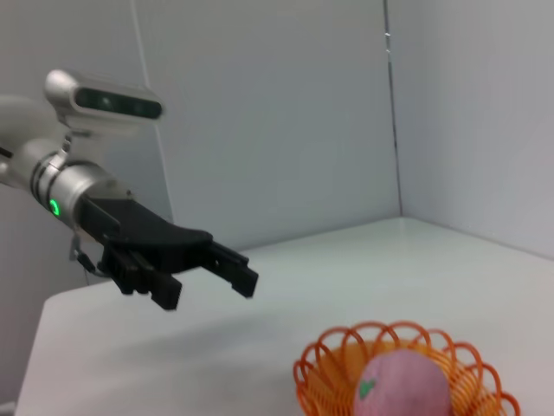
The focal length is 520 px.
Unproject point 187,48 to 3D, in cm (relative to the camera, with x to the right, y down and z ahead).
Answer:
(-14.2, -23.8, 78.5)

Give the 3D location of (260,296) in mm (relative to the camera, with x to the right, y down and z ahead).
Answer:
(-27, 108, 643)

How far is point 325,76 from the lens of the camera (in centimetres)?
85.6

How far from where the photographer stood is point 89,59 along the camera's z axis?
108.6cm

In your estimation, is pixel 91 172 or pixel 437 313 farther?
pixel 437 313

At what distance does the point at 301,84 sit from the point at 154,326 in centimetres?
45.2

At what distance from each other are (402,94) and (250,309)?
465mm

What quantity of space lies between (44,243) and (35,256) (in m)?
0.035

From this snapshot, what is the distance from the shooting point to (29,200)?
1103 millimetres

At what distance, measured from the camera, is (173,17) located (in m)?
0.771

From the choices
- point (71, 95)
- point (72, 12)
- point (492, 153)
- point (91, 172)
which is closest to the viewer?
point (71, 95)

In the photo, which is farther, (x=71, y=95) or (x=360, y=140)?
(x=360, y=140)

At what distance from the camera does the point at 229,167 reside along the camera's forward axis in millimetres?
837

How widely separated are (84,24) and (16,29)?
0.126m

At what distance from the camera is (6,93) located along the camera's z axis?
105.0cm

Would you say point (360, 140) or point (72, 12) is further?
point (72, 12)

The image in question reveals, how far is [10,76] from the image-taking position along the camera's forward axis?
1.048 m

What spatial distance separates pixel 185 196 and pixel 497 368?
0.539 metres

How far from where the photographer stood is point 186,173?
819mm

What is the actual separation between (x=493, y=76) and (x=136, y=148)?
76.0cm

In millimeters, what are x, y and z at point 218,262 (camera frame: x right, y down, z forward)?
(-47, 39, 381)

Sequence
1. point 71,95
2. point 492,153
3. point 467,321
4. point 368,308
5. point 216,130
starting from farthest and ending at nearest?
point 216,130 → point 492,153 → point 368,308 → point 467,321 → point 71,95

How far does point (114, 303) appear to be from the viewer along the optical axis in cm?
69.2
